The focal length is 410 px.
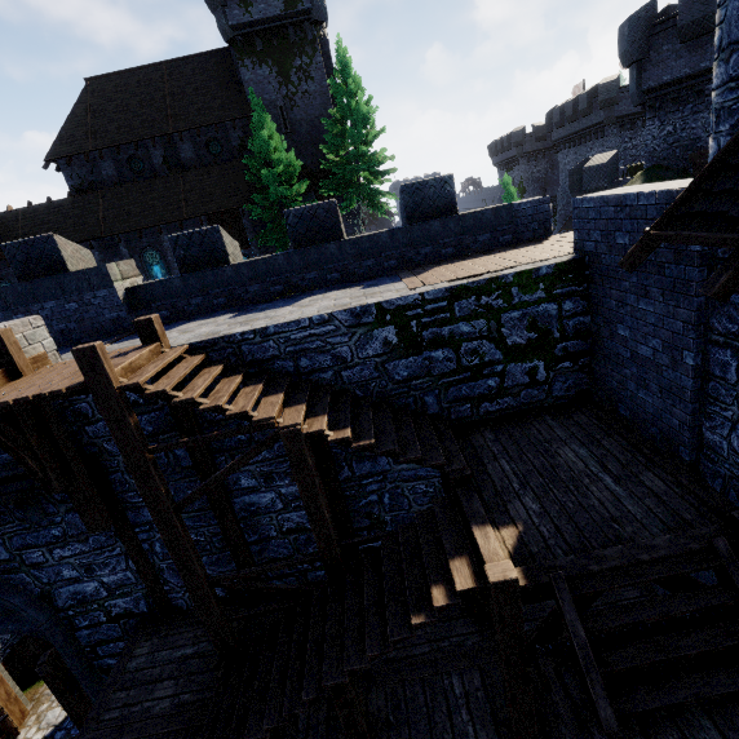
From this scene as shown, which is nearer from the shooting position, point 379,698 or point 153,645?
point 379,698

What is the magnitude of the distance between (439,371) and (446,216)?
478 cm

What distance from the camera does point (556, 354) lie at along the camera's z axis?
788cm

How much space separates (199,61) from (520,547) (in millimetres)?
39369

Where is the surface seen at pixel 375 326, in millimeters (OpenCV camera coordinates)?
(125, -804, 7568)

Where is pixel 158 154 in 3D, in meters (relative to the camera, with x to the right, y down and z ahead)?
(-15.57, -15.98, 30.85)

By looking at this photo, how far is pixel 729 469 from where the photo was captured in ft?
17.2

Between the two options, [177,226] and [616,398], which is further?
[177,226]

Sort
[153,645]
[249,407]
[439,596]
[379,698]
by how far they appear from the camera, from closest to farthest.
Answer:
[439,596], [249,407], [379,698], [153,645]

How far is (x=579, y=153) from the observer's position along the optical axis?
39621mm

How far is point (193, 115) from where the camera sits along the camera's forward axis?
1192 inches

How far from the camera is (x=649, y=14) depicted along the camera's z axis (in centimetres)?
1798

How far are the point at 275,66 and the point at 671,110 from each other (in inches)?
993

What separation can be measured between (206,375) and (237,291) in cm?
444

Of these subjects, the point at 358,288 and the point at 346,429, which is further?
the point at 358,288

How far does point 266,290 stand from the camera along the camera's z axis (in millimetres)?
10735

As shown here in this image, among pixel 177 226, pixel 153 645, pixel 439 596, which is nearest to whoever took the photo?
pixel 439 596

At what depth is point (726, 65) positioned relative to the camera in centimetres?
410

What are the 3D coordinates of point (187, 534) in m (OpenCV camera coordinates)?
(-2.95, 2.68, 6.91)

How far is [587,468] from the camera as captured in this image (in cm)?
636

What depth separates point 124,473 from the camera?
8.44 meters

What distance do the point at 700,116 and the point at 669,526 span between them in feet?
72.2

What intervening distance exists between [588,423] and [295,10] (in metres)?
33.6
